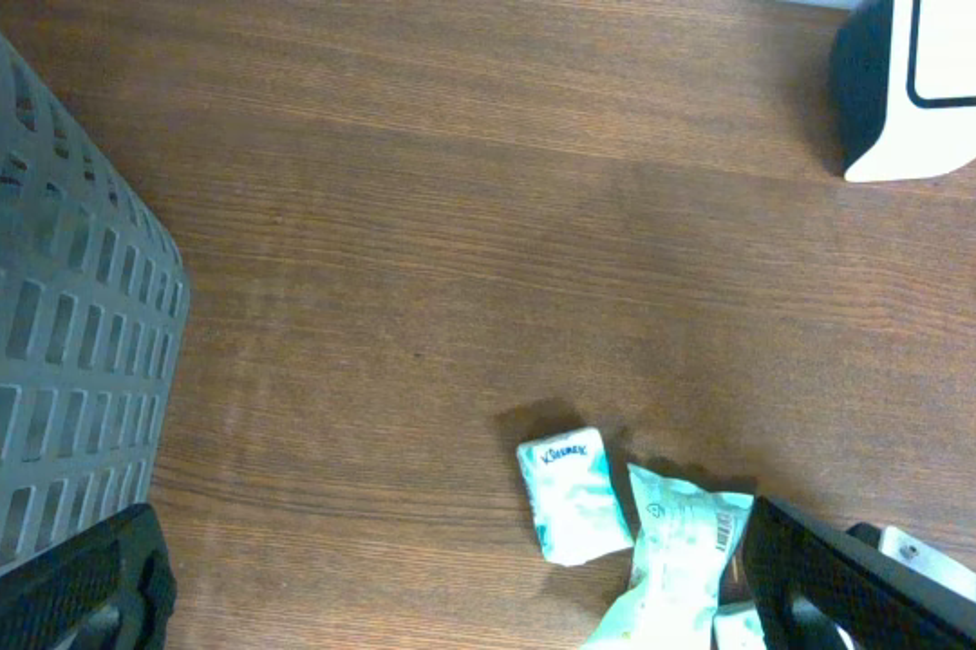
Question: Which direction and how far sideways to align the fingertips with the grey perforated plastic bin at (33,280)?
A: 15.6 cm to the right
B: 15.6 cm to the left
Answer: B

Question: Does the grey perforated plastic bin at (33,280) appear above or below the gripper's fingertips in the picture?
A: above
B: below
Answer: A

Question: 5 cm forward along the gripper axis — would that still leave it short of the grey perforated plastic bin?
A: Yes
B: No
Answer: A

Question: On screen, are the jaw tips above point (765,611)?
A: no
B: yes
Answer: B

